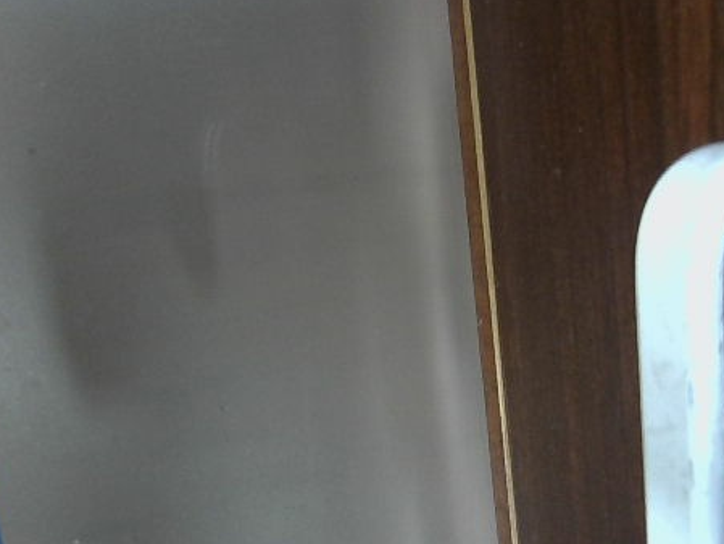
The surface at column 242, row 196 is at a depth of 9.6 in.
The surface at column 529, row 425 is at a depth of 9.9 in.
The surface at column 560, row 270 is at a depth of 8.7 in.
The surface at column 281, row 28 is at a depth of 9.7 in.
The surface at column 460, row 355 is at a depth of 10.8 in.
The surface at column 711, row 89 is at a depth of 6.2 in.
